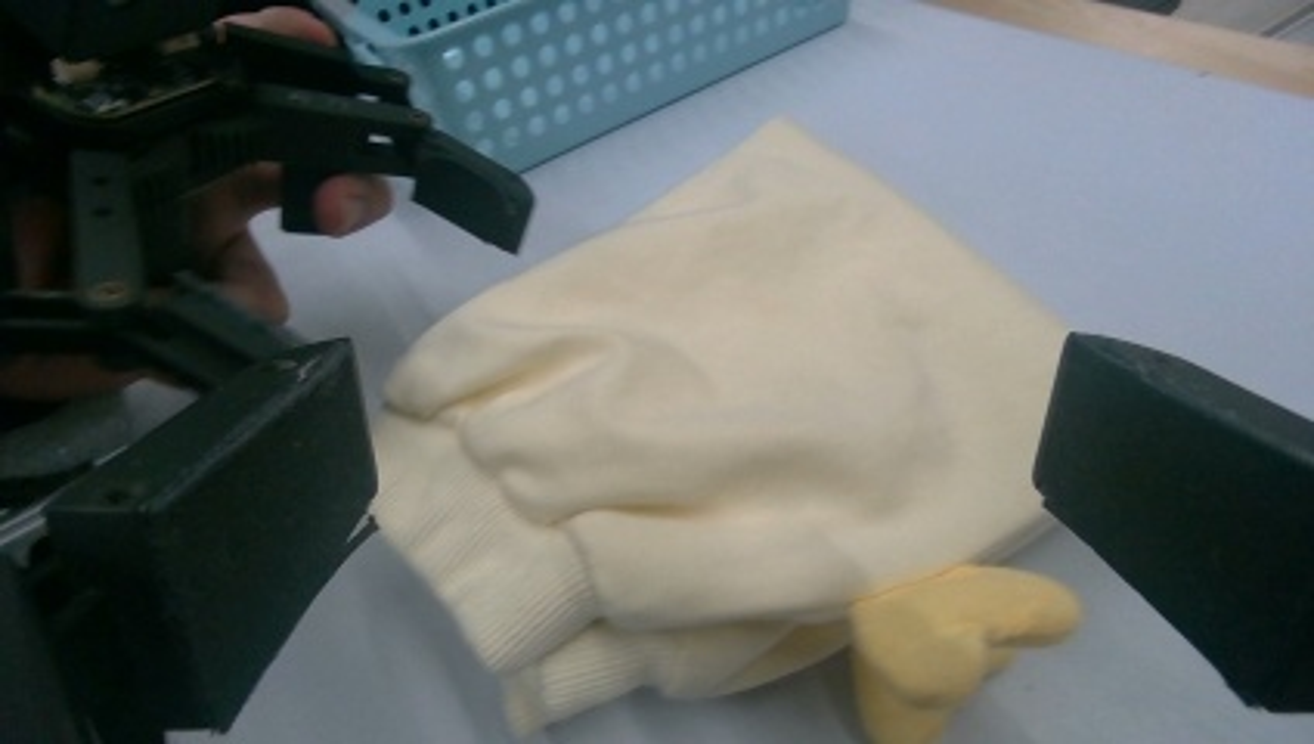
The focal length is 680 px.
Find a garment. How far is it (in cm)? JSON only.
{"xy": [776, 373], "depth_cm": 17.3}
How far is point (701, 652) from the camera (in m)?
0.152
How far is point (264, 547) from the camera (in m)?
0.065
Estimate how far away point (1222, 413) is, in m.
0.067
